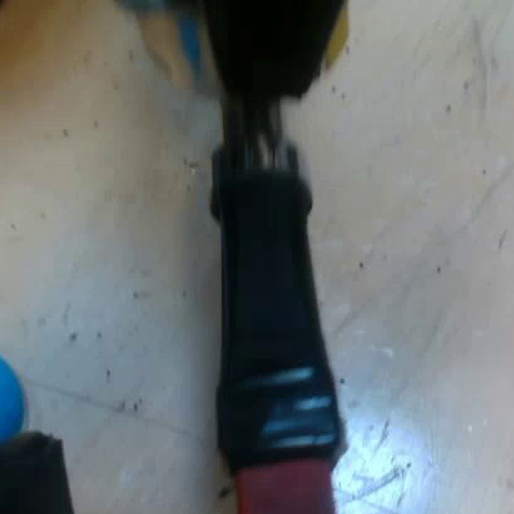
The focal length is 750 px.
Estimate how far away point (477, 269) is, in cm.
27.3
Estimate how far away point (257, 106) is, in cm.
16.9
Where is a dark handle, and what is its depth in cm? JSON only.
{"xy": [276, 395], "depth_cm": 15.1}
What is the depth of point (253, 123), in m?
0.175
